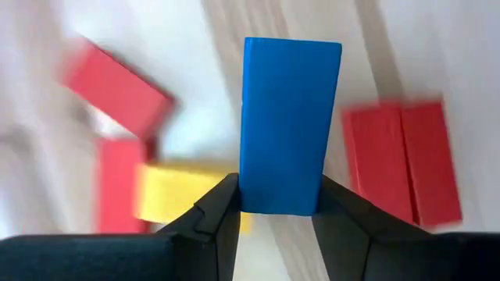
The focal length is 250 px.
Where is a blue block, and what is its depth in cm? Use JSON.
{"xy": [291, 66], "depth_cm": 7.3}
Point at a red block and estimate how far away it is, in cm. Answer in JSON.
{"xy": [424, 124], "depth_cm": 14.4}
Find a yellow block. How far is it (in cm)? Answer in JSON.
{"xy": [174, 186], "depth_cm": 13.3}
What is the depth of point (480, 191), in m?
0.16
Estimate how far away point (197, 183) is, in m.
0.13
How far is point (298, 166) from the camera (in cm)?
8.4
